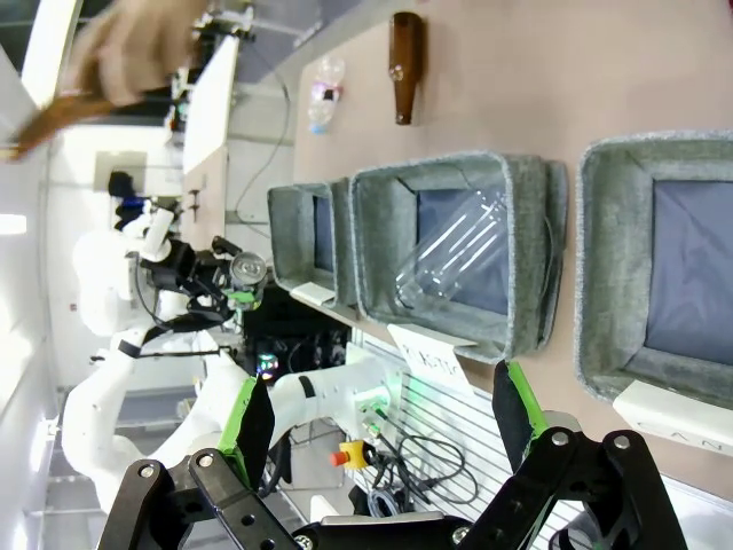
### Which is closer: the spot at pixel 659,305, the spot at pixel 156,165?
the spot at pixel 659,305

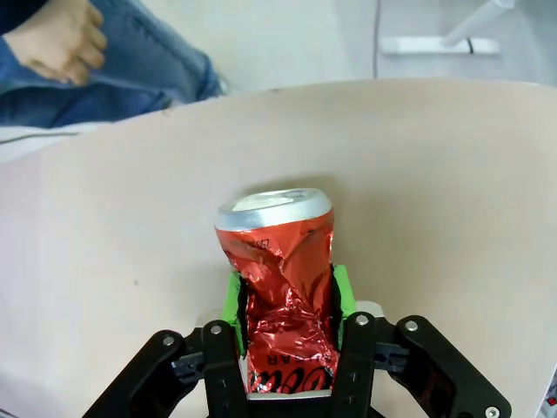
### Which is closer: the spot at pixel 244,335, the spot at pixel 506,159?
the spot at pixel 244,335

